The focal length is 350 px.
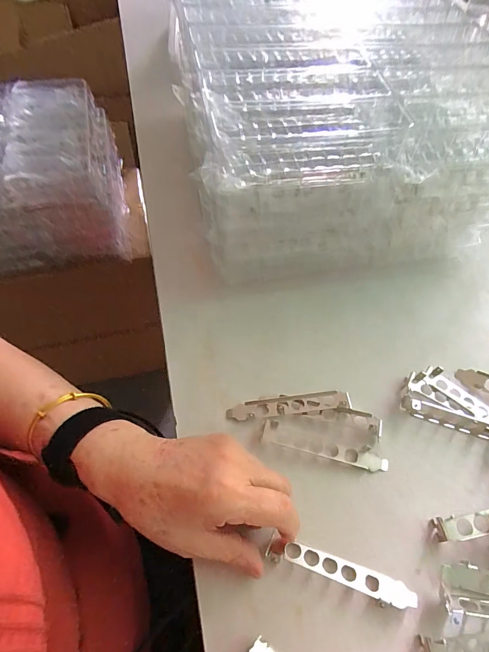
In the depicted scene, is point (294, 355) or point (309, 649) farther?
point (294, 355)

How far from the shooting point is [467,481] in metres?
0.28

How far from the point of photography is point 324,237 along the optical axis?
0.41 metres

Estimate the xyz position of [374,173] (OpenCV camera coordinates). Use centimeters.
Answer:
(12.5, -13.6, 33.8)

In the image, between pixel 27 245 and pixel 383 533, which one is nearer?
pixel 383 533

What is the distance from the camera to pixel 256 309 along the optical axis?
0.42 metres

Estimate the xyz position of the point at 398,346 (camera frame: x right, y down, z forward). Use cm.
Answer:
(17.6, 2.7, 37.5)

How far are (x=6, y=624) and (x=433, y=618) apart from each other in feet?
0.90

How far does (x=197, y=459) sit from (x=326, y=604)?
15.5 cm

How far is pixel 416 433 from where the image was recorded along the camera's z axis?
0.31m

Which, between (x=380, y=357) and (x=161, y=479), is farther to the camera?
(x=380, y=357)

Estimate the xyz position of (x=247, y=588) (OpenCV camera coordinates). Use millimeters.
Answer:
(3, 206, 242)

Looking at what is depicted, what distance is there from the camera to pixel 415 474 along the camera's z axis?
11.29 inches

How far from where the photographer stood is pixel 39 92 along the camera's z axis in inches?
35.44

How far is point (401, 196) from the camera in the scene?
36.2cm

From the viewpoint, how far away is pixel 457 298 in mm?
415

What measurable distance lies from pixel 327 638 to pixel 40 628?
18.9 centimetres

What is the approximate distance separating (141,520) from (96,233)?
68.6cm

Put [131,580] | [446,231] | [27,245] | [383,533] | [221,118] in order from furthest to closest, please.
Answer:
1. [27,245]
2. [446,231]
3. [221,118]
4. [131,580]
5. [383,533]

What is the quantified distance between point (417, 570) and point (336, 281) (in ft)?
1.04

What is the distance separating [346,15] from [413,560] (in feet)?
3.52

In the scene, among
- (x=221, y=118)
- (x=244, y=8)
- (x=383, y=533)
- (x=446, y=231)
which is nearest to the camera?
(x=383, y=533)

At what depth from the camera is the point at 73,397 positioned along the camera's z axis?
0.962 ft
